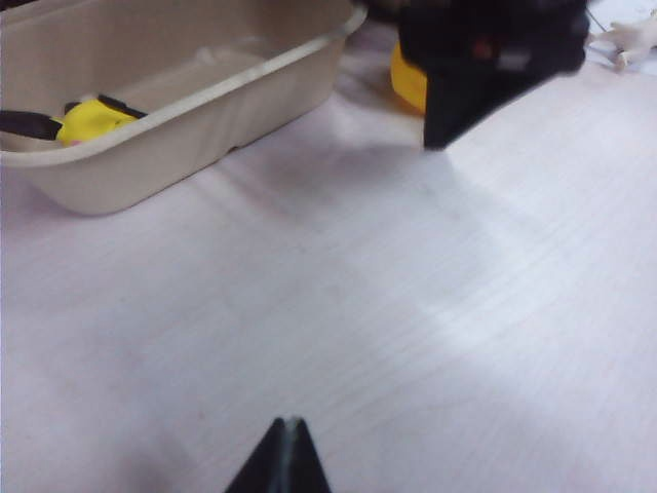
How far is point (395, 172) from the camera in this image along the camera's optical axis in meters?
0.22

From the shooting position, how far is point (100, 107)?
0.645 feet

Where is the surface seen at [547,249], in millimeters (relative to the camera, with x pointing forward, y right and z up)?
(192, 86, -1)

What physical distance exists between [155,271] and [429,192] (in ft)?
0.40

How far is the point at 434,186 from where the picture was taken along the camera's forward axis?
213 millimetres

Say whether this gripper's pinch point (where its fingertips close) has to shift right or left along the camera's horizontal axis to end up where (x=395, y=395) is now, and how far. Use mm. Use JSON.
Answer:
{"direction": "right", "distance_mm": 29}

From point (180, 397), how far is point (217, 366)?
0.049 feet

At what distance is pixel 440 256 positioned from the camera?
189mm

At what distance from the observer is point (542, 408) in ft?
0.50

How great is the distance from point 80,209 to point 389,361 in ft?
0.45

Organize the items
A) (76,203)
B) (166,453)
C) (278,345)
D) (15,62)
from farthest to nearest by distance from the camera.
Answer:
1. (15,62)
2. (76,203)
3. (278,345)
4. (166,453)

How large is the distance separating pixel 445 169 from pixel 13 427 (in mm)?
193

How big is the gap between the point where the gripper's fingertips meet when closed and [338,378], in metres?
0.06

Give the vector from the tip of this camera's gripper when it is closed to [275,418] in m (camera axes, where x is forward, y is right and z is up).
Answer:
(0.055, -0.010, -0.017)

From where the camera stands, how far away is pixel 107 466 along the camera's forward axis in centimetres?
14.1

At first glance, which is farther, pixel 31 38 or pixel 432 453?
pixel 31 38

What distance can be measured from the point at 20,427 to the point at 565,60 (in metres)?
0.21

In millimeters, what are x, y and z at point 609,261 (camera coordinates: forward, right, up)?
(188, 109, -5)

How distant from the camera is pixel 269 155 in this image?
224mm

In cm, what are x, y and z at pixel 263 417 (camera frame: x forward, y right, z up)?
(15.0, -2.4, -5.4)

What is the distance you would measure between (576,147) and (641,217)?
0.05m

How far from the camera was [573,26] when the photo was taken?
0.14 meters

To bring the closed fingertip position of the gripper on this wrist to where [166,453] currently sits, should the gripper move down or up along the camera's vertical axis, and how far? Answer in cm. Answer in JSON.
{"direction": "down", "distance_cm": 2.5}

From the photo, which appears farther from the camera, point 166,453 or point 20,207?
point 20,207

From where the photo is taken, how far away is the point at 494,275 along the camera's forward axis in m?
0.18

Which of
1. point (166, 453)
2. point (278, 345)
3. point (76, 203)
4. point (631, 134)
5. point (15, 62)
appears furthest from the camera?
point (631, 134)
